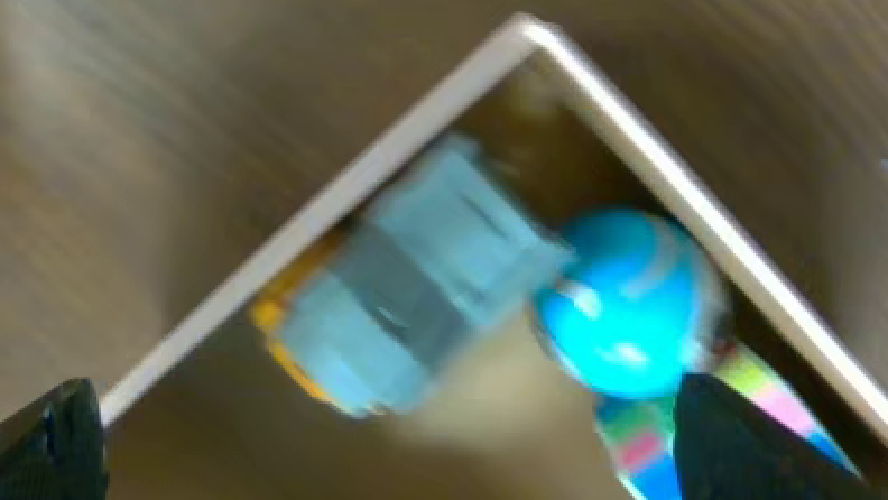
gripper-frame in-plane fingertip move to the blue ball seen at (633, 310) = Right: 8 centimeters and down: 6 centimeters
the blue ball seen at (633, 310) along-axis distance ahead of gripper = 10 centimeters
